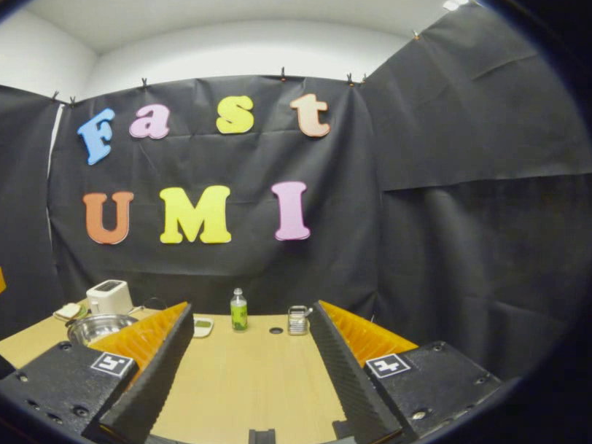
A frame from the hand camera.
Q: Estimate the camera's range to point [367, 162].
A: 46.0 inches
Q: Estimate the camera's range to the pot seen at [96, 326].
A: 20.3 inches
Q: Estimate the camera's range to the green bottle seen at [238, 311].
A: 31.1 inches
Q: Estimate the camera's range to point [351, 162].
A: 45.9 inches
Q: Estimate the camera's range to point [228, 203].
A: 42.9 inches
